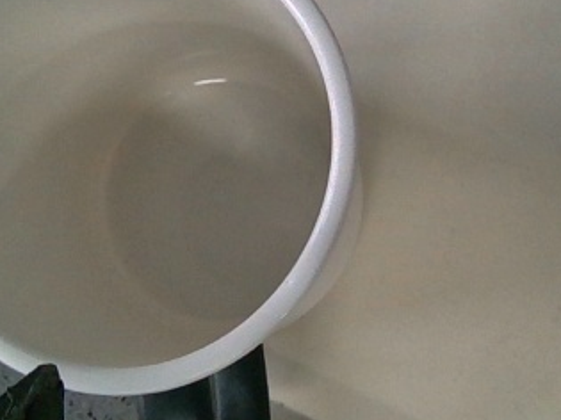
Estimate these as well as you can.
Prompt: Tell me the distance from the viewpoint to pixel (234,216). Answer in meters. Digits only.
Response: 0.220

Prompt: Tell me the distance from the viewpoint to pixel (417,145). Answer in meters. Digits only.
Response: 0.214

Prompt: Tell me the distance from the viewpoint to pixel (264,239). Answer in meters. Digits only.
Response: 0.218

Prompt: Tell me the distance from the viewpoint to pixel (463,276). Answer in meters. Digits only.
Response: 0.206

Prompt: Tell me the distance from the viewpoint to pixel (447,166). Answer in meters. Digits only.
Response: 0.212

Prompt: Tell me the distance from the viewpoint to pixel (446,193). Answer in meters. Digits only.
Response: 0.211

